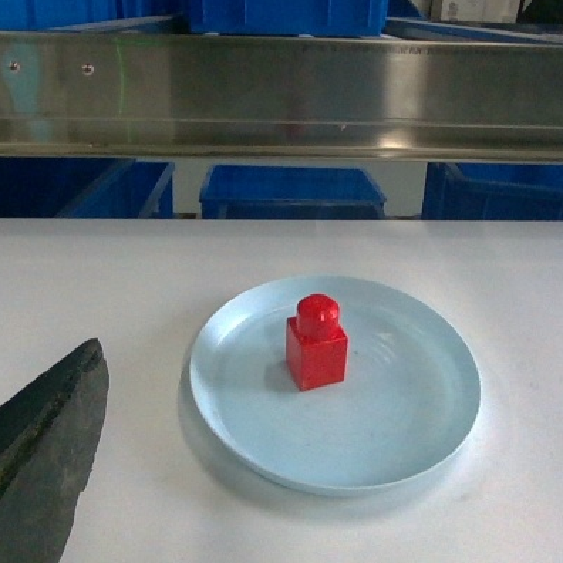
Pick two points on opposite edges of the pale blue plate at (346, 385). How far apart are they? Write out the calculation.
Actual size: about 17.7 cm
Edge pixels: (189, 385), (479, 385)
Size in pixels = 479 - 189 = 290 px
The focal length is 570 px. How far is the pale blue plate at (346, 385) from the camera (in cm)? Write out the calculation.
Depth = focal length * actual size / size in pixels = 570 * 17.7 / 290 = 34.8 cm
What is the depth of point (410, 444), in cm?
32.5
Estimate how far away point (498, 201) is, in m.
0.780
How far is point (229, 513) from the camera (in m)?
0.291
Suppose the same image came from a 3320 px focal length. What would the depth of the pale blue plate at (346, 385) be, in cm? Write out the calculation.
Depth = focal length * actual size / size in pixels = 3320 * 17.7 / 290 = 202.6 cm
